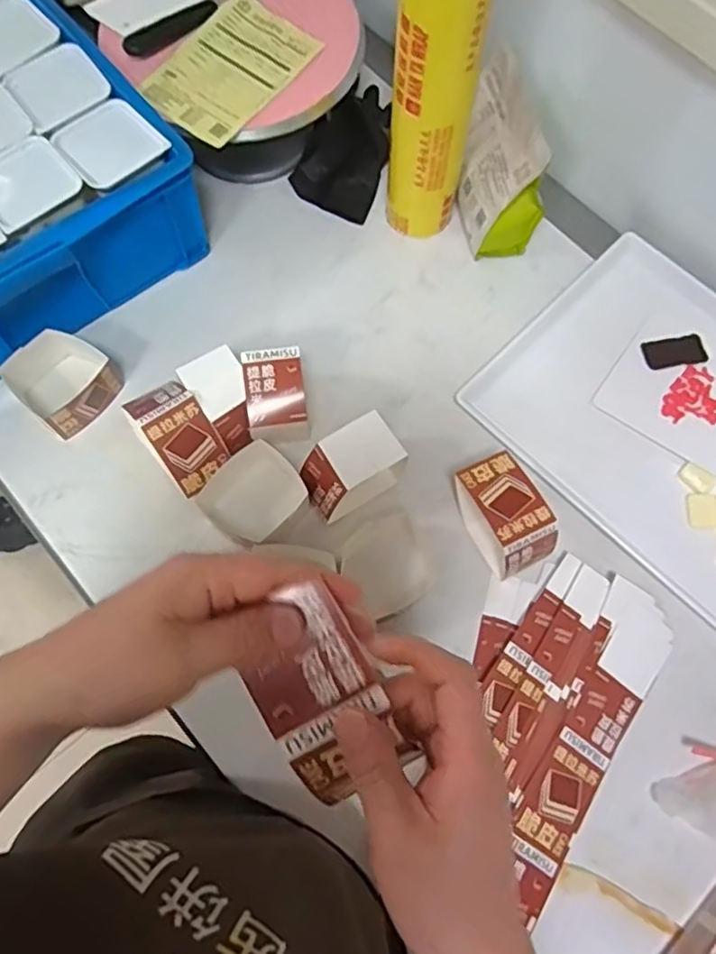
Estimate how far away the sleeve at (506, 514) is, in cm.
65.0
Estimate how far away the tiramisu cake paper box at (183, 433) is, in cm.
65.0
